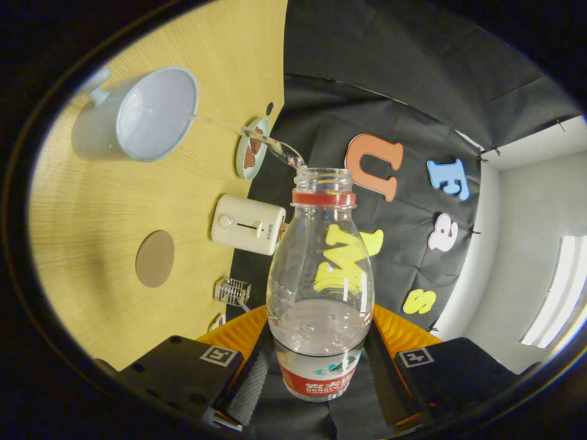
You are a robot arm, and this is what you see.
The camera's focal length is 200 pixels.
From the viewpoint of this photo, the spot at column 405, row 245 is 36.3 inches away.
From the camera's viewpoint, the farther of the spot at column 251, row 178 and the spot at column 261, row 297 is the spot at column 261, row 297.
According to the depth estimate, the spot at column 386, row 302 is 36.7 inches from the camera.
